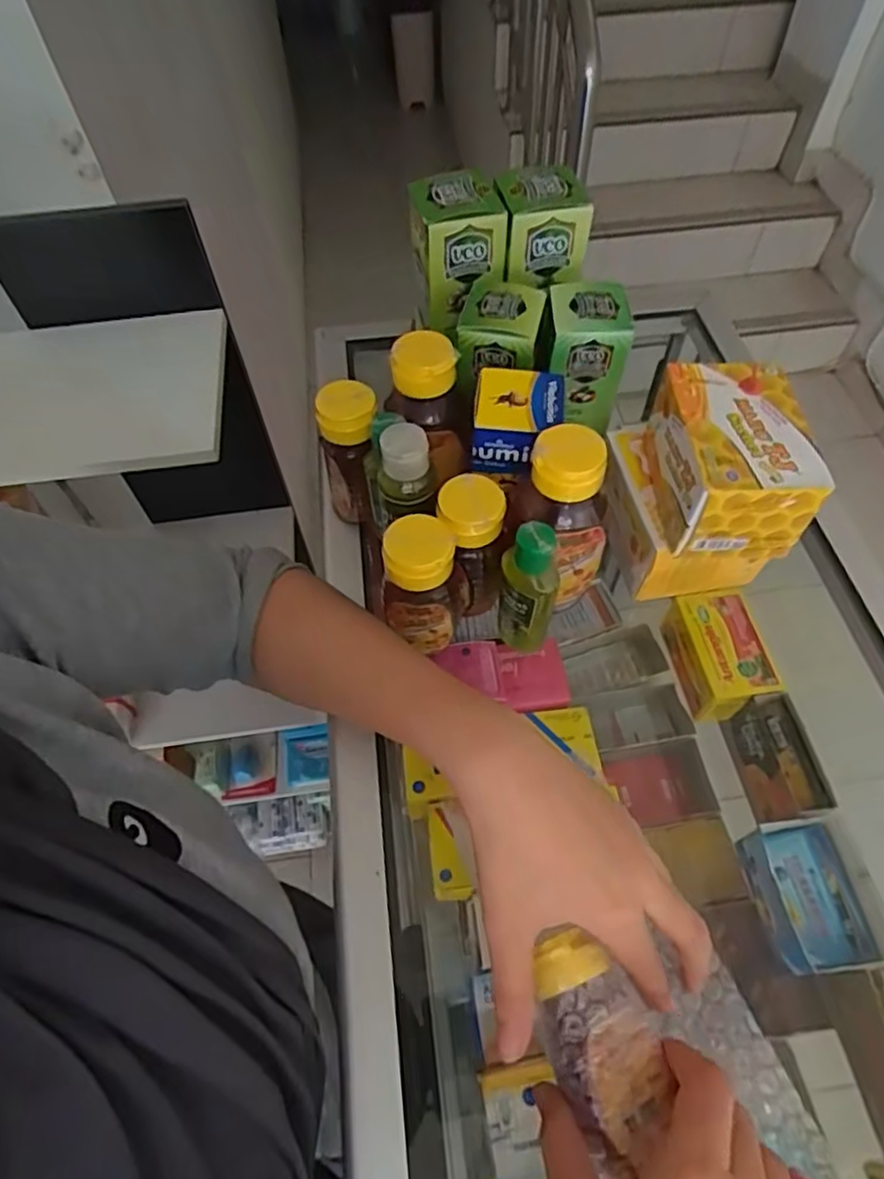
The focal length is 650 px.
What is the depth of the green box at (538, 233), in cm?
45.1
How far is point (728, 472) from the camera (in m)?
0.36
